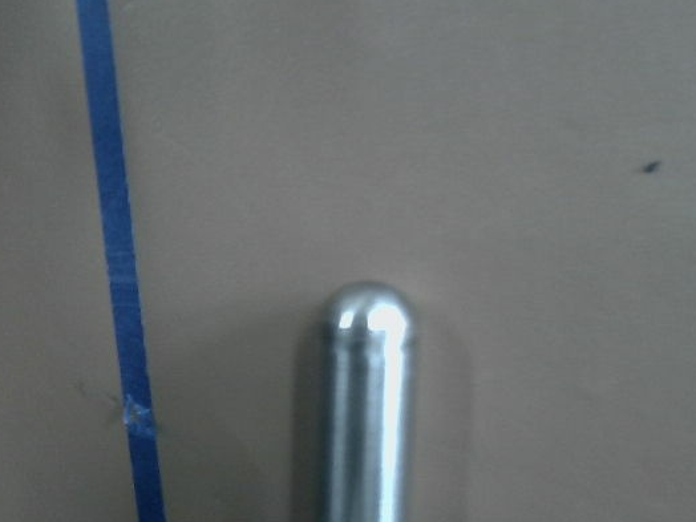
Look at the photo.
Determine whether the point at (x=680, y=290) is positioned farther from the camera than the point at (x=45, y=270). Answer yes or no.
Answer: No
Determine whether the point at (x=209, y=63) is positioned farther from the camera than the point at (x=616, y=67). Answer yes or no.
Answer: Yes
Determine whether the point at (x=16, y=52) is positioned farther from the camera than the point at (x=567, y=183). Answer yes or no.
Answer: Yes
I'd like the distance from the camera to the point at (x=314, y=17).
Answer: 5.8 inches
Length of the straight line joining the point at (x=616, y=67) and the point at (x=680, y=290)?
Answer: 2.0 inches
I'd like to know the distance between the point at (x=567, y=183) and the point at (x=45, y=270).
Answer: 5.8 inches
